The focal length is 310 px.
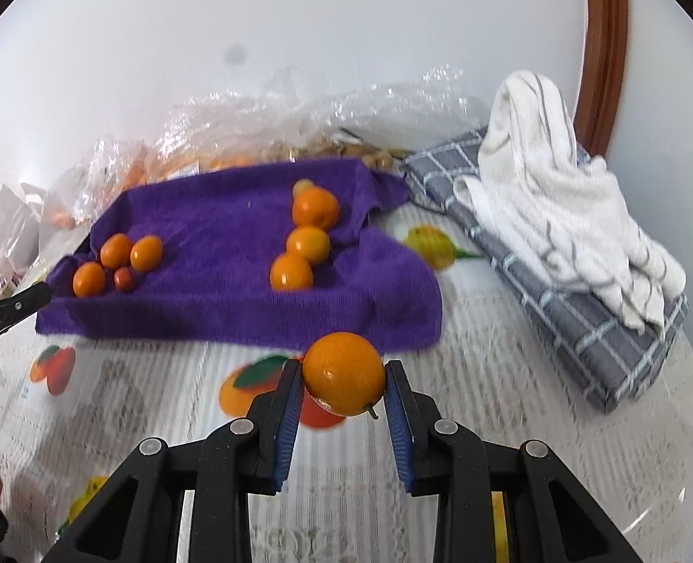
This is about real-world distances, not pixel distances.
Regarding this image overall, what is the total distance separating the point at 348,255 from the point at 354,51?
1.021 ft

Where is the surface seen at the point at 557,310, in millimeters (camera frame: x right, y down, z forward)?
(147, 19, 176)

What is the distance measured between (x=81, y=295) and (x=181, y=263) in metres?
0.12

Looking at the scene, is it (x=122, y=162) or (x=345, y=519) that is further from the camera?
(x=122, y=162)

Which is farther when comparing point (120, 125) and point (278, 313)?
point (120, 125)

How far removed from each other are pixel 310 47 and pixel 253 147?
0.550 feet

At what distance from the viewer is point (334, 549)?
11.0 cm

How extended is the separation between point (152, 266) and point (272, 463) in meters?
0.26

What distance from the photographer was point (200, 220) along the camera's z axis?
31.3cm

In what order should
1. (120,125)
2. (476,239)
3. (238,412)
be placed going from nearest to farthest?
(238,412) → (476,239) → (120,125)

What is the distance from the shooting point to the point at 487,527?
0.04m

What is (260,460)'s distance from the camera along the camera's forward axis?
6.5cm

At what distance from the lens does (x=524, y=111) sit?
217 mm

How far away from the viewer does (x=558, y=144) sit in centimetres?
19.0

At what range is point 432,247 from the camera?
0.27m

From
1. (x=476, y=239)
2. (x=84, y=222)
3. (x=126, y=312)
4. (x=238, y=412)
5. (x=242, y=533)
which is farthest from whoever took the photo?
(x=84, y=222)

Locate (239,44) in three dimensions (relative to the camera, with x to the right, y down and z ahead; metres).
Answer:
(-0.149, -0.335, 0.316)

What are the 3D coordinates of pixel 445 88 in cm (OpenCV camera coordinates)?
(11.2, -21.9, 28.3)

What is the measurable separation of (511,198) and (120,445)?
353 mm

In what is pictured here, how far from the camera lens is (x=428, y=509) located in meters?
0.12

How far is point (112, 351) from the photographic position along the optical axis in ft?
0.65

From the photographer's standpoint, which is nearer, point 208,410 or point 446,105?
point 208,410

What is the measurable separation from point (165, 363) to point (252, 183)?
0.736ft
